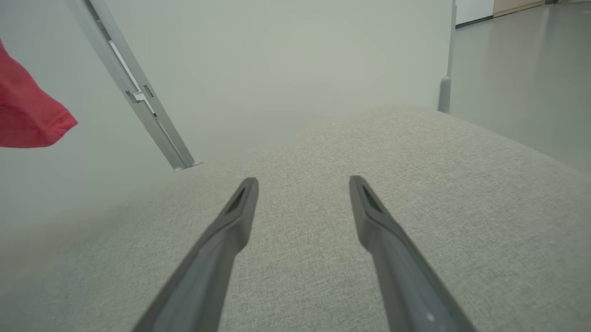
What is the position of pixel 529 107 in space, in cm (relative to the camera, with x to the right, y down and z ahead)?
(139.8, -34.8, 129.2)

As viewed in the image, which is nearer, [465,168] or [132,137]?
[465,168]

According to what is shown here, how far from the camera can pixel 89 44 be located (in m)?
0.544

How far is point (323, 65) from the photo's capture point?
700 millimetres

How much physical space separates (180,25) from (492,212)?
0.719 m

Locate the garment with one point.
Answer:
(27, 115)

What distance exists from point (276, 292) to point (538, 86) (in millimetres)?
2124

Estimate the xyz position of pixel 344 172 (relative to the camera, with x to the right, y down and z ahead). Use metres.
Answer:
(0.064, 0.009, 0.291)

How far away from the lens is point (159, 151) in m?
0.711

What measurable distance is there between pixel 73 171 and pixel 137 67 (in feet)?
1.286

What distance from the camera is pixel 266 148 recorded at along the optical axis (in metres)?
0.407

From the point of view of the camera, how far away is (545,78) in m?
1.425

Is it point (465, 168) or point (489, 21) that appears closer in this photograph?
point (465, 168)

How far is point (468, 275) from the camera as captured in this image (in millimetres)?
162

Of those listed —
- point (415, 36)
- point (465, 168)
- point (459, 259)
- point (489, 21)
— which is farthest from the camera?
point (489, 21)

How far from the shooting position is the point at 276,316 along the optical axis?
0.171 m

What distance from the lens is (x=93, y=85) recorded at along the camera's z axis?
1.923ft

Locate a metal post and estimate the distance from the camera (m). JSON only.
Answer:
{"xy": [134, 91], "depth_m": 0.617}

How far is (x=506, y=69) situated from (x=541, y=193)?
2.256 m
